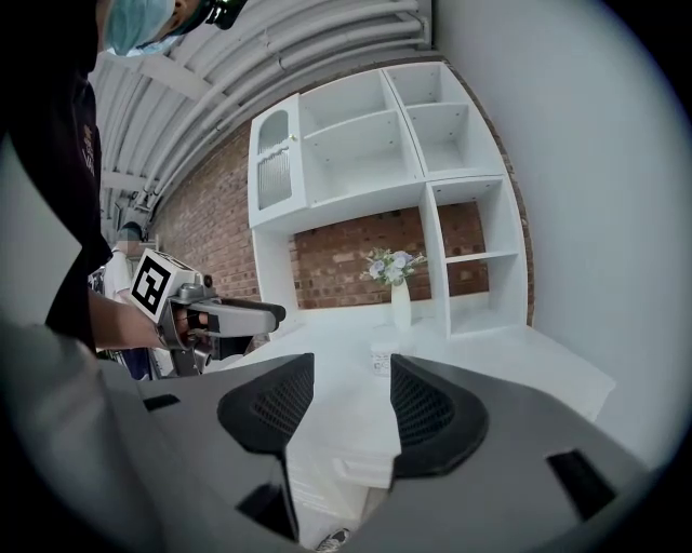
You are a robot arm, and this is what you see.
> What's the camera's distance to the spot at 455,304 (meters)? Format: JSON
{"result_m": 0.658}
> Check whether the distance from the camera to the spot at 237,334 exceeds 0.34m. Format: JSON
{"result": false}
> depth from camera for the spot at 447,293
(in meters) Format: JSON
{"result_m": 0.458}
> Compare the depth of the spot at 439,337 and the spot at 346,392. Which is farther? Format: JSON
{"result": "spot at 439,337"}
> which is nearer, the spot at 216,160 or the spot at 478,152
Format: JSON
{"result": "spot at 478,152"}
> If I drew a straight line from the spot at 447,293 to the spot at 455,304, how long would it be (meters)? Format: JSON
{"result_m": 0.281}
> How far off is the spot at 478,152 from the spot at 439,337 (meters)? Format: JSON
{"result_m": 0.718}
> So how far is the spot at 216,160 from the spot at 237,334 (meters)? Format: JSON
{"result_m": 1.985}
